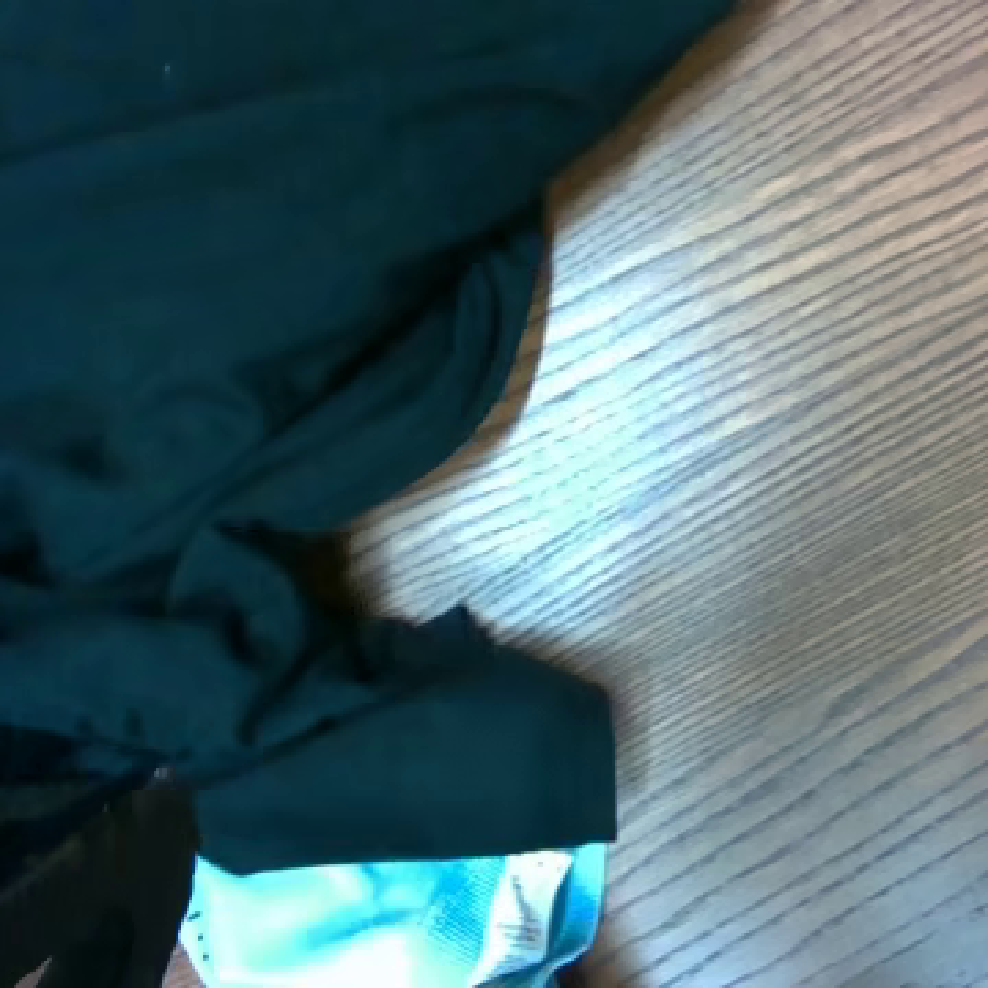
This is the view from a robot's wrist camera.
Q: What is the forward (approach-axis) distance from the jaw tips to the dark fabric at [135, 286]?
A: Around 231 mm
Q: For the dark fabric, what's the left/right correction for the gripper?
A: 162 mm left
